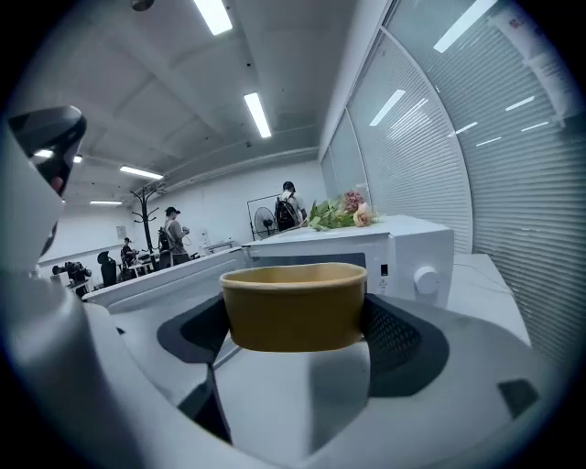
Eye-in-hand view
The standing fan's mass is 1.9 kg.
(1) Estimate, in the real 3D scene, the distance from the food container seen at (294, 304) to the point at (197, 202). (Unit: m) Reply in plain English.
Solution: Measured in 3D, the distance from the food container seen at (294, 304) to the point at (197, 202) is 5.48 m.
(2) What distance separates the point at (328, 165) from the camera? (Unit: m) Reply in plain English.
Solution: Measured from the camera, the point at (328, 165) is 3.11 m away.
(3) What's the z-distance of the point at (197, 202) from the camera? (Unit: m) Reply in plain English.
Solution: In this image, the depth of the point at (197, 202) is roughly 4.24 m.
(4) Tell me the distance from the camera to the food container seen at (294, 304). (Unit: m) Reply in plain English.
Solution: From the lens, the food container seen at (294, 304) is about 0.06 m away.
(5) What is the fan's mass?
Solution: 1.9 kg
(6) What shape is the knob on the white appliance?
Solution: round
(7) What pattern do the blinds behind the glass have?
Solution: thin horizontal lines
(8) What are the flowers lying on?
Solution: The flowers are on top of the white microwave.
